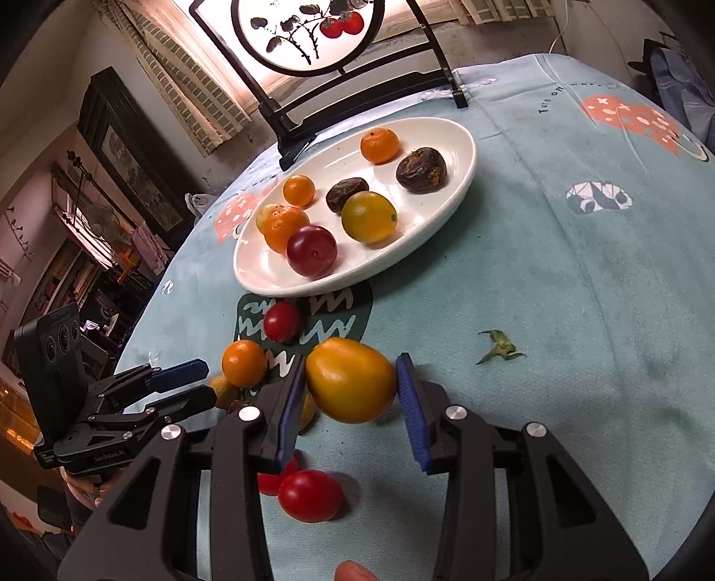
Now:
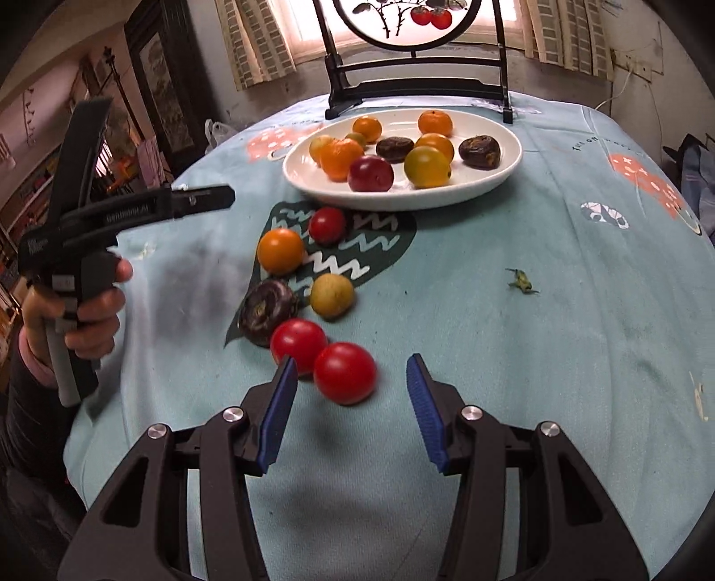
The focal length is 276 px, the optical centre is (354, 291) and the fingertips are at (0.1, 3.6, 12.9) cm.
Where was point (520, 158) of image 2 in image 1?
[476, 158]
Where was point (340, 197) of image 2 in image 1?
[283, 291]
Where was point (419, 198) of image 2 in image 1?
[366, 266]
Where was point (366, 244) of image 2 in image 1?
[323, 333]
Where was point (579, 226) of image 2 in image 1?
[569, 226]
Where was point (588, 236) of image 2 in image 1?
[583, 237]
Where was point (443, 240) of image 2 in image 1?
[402, 309]
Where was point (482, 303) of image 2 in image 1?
[453, 388]
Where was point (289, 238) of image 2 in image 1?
[245, 352]
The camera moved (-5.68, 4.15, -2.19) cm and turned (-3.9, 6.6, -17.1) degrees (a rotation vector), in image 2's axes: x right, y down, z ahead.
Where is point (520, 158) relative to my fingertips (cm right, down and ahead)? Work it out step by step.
In image 1: (476, 158)
Lens distortion: too large to triangulate
Depth by eye ≈ 18.7 cm
Right of the camera ≈ 14.4 cm
Down from the camera ≈ -11.6 cm
Offset = (right, down, depth) - fingertips = (14.4, -11.6, 18.7) - (0.1, 3.6, 12.9) = (14.3, -15.2, 5.8) cm
Is that point where the fingertips would close? no
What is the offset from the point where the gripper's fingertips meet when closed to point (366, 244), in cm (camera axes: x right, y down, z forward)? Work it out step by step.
In image 1: (323, 333)
Lens distortion: small
Corrected for the turn = (323, 333) rotated by (3.9, -6.6, 17.1) degrees = (283, 299)
Shift in x = 283 - 366 = -83 px
Pixels from centre = 283 - 354 = -71 px
Depth = (focal length · move right - pixels from centre · move ahead) / shift = (276 · (-5.68) - (-71) · (-2.19)) / (-83) = (-1567.68 - 155.49) / (-83) = -1723.17 / (-83) = 20.8 cm
Right of the camera = (x - centre x) · depth / focal length = (366 - 354) · 20.8 / 276 = 0.9 cm
Down from the camera = (y - centre y) · depth / focal length = (244 - 291) · 20.8 / 276 = -3.5 cm
Offset = (right, down, depth) - fingertips = (0.9, -3.5, 20.8) - (0.1, 3.6, 12.9) = (0.8, -7.1, 7.9) cm
Is that point where the fingertips would close? no
